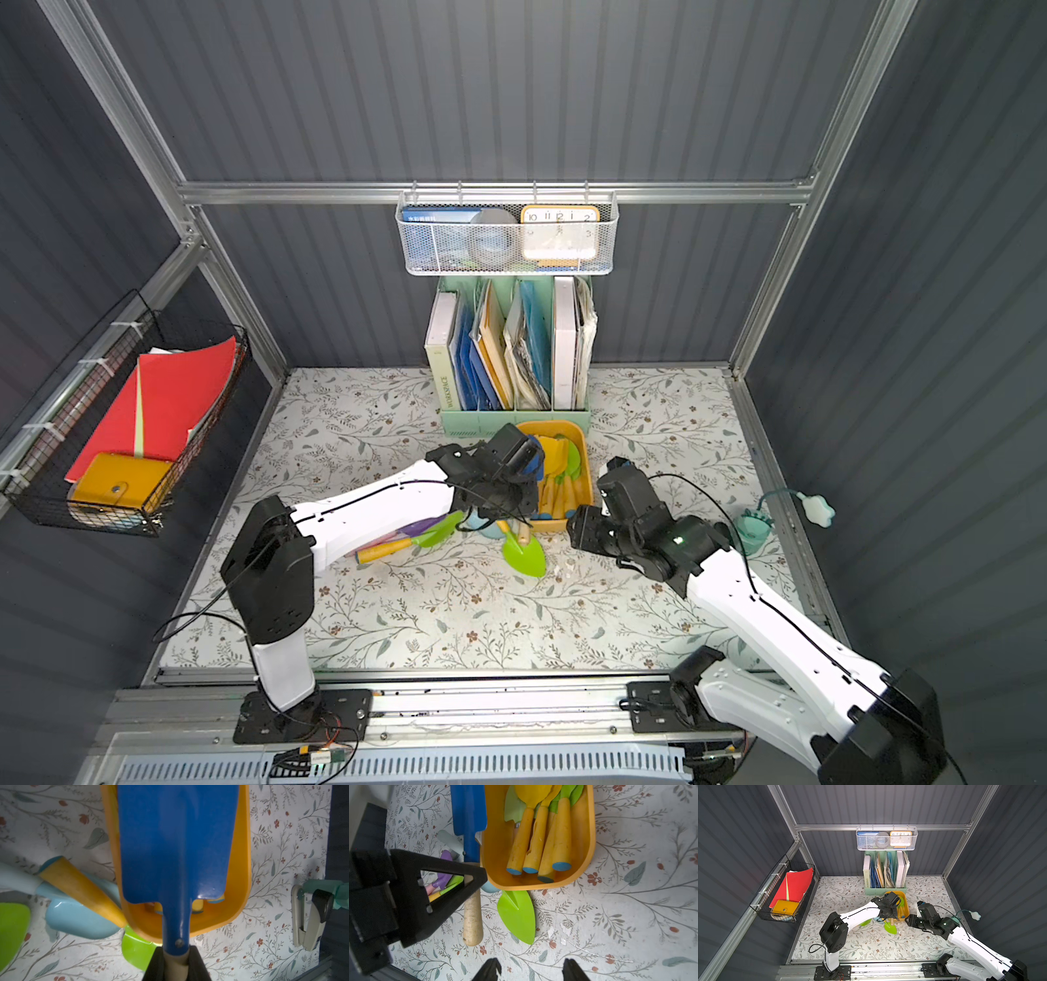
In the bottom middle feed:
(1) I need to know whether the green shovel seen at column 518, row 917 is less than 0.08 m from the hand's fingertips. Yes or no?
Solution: no
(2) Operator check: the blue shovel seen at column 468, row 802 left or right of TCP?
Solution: left
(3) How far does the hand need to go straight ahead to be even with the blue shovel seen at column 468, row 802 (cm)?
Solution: approximately 12.3 cm
